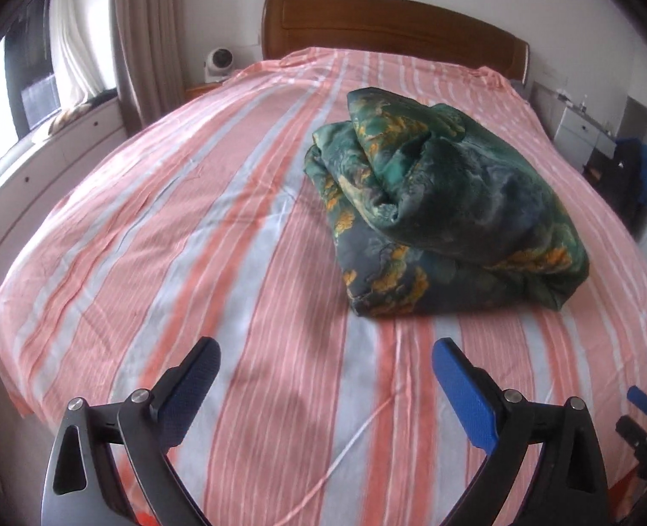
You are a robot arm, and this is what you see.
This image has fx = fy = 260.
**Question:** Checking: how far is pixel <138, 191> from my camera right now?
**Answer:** Approximately 14.2 in

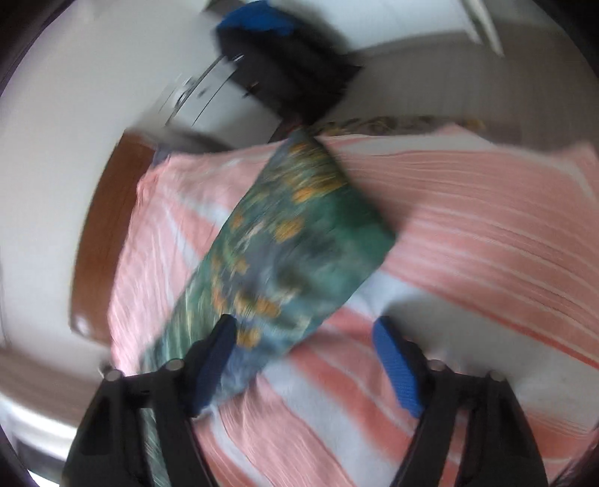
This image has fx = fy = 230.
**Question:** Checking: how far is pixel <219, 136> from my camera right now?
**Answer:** Approximately 53.4 in

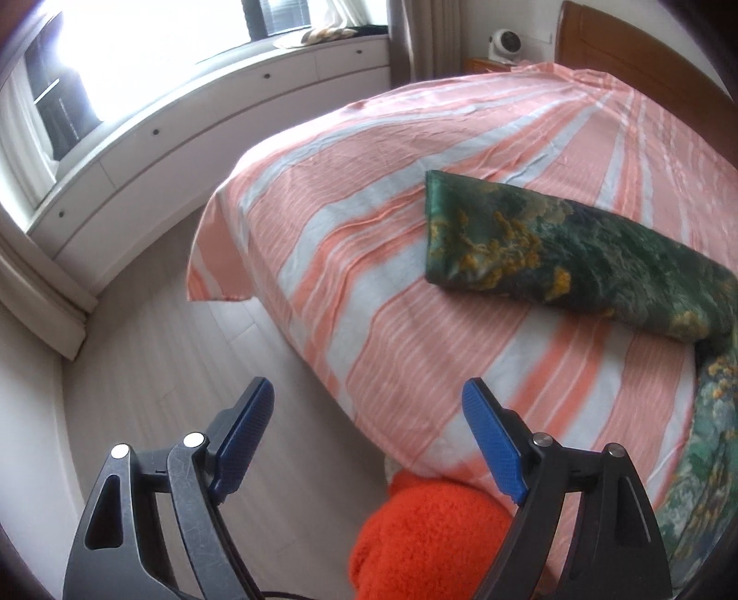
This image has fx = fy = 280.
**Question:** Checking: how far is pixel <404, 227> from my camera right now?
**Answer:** Approximately 8.8 in

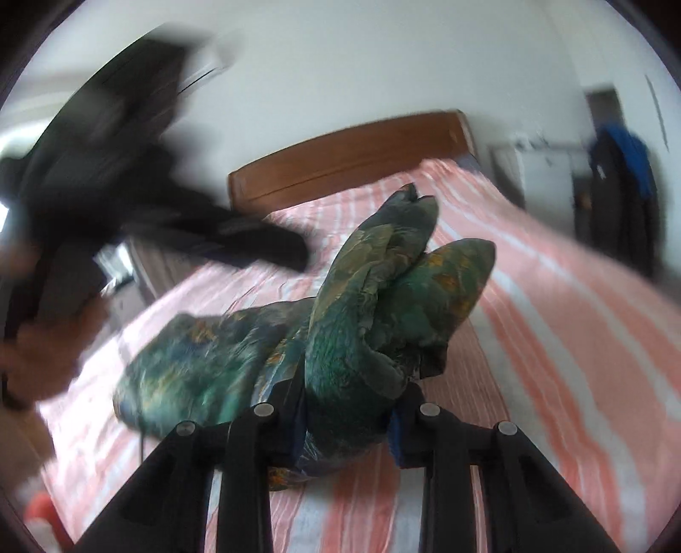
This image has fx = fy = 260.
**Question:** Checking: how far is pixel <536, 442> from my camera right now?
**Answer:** Approximately 6.0 in

